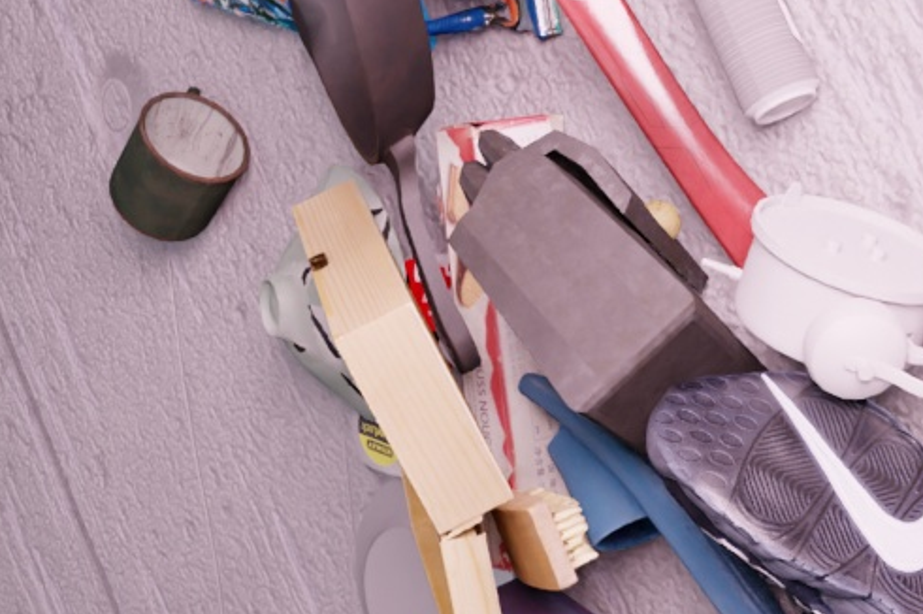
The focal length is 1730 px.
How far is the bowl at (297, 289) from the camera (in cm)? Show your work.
Endpoints: (351, 168), (327, 389)
Actual span ≈ 15.0 cm
Span in the image = √((351 - 327)² + (389 - 168)²) = 222 px
Depth = focal length · actual span / span in the image = 1730 · 15.0 / 222 = 116.9 cm
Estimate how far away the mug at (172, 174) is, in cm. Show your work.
Endpoints: (219, 104), (130, 227)
Actual span ≈ 11.3 cm
Span in the image = √((219 - 130)² + (227 - 104)²) = 152 px
Depth = focal length · actual span / span in the image = 1730 · 11.3 / 152 = 128.6 cm
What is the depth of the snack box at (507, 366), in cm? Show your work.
Endpoints: (501, 118), (545, 589)
Actual span ≈ 29.0 cm
Span in the image = √((545 - 501)² + (589 - 118)²) = 473 px
Depth = focal length · actual span / span in the image = 1730 · 29.0 / 473 = 106.1 cm
